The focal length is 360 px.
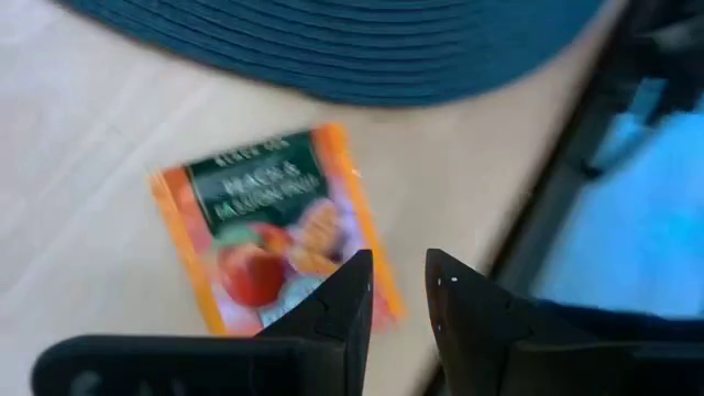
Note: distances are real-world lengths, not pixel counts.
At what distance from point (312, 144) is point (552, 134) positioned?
122mm

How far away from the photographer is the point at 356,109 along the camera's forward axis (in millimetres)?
139

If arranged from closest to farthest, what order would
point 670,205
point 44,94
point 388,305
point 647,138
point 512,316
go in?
point 512,316 → point 44,94 → point 388,305 → point 647,138 → point 670,205

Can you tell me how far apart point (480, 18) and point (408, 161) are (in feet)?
0.246

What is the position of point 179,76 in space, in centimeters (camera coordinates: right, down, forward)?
(-5.8, -4.2, 11.8)

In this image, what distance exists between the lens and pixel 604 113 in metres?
0.179

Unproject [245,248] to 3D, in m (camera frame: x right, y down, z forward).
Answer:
(-0.037, 0.016, 0.122)

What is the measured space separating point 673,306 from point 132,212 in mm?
279

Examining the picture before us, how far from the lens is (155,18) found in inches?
4.54

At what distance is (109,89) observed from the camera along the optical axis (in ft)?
0.364

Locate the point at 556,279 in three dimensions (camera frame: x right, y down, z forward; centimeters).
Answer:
(9.8, 3.8, 17.2)

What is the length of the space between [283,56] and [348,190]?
0.054 meters

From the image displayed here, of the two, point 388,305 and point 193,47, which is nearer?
point 193,47

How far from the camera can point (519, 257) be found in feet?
0.525

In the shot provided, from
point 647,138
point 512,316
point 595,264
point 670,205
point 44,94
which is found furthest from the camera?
point 670,205

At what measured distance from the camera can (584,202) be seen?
0.181 m

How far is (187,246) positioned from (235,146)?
37 millimetres

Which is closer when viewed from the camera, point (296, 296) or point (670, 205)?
point (296, 296)

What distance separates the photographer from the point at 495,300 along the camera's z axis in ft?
0.235

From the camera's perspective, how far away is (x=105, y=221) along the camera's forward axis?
109mm

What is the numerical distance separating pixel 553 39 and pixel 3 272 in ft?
0.766

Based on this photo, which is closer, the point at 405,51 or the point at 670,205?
the point at 405,51

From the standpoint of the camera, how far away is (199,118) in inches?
4.71
